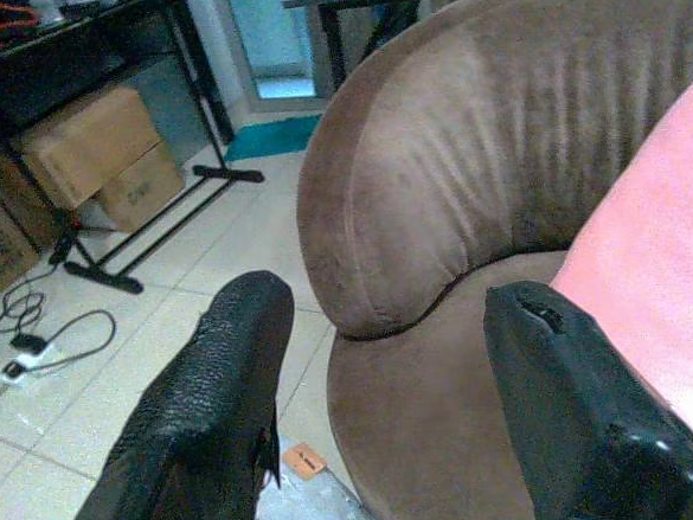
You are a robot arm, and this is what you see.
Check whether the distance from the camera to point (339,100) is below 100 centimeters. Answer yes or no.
yes
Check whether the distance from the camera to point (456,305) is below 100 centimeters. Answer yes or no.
yes
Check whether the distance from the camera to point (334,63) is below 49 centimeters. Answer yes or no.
no
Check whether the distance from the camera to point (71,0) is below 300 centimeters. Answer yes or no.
yes
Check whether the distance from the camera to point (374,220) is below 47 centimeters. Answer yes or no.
no
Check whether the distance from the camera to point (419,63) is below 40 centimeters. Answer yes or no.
no
